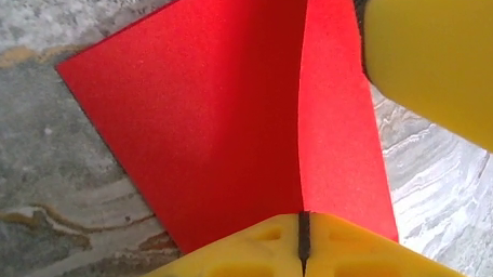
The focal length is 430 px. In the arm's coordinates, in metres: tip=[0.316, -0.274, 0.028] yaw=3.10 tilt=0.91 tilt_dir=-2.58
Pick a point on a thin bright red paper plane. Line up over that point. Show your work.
Thin bright red paper plane: pixel (228, 101)
Spot straight below the gripper: (256, 223)
Offset right in the image ≈ -0.013 m
Offset up in the image ≈ 0.030 m
Image right, in the arm's axes = (cos(yaw), sin(yaw)) = (cos(3.10), sin(3.10)) = (-0.999, 0.042)
Image up, in the arm's axes = (-sin(yaw), cos(yaw)) = (-0.042, -0.999)
Move = offset right × image right + offset up × image up = -0.013 × (-0.999, 0.042) + 0.030 × (-0.042, -0.999) = (0.012, -0.031) m
New position = tip + move = (0.316, -0.274) + (0.012, -0.031) = (0.328, -0.305) m
Length of the move = √(0.012² + (-0.031)²) = 0.033 m
Lined up before the move (within 0.02 m)? 0.033 ≥ 0.02, so no
